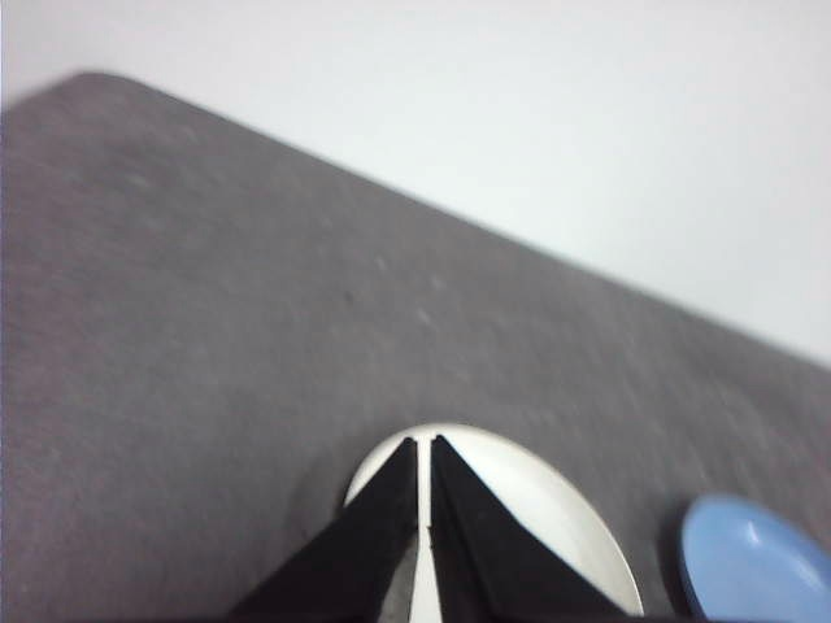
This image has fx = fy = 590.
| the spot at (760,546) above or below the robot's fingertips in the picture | Below. |
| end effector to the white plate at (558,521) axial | 9 inches. |
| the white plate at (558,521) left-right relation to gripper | Right. |
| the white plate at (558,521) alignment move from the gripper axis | Right 4 inches / down 9 inches. |
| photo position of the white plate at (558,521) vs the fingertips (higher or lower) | Lower. |
